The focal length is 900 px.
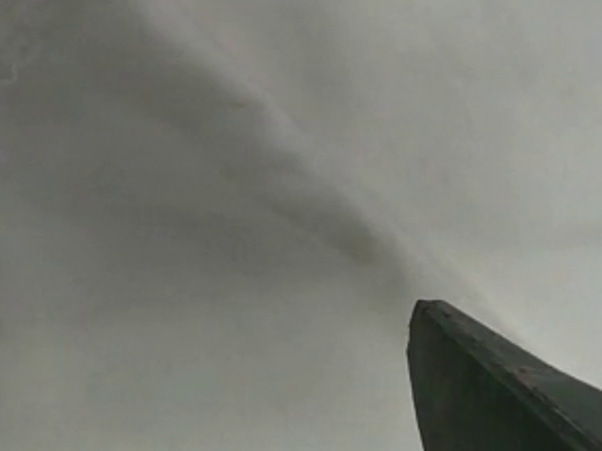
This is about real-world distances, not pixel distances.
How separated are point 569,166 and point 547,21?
30 mm

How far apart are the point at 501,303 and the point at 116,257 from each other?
3.06 inches

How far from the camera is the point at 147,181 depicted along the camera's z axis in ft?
0.49

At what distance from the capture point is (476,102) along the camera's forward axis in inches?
6.18

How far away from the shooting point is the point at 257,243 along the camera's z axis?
6.36 inches

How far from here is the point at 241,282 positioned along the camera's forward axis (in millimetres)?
165

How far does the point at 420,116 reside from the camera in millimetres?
156

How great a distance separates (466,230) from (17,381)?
8.9 cm

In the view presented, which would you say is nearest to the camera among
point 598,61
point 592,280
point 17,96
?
point 17,96

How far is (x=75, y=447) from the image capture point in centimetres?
17.7

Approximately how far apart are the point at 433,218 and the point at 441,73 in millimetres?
29

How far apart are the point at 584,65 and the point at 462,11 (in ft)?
0.09

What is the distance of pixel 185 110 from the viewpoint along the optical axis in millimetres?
144

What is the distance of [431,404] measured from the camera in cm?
14.0

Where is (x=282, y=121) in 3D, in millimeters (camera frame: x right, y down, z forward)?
(-3, -17, 149)

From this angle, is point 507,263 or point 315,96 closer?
point 315,96

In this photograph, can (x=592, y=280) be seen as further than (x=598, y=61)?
Yes

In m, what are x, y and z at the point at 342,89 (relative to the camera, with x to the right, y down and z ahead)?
(0.006, -0.022, 0.149)

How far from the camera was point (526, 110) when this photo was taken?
161 mm

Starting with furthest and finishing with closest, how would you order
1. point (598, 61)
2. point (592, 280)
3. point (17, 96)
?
1. point (592, 280)
2. point (598, 61)
3. point (17, 96)

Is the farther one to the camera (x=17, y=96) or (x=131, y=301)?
(x=131, y=301)

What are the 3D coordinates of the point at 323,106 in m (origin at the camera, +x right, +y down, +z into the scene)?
(0.003, -0.020, 0.150)

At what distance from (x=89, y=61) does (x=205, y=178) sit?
0.095 feet
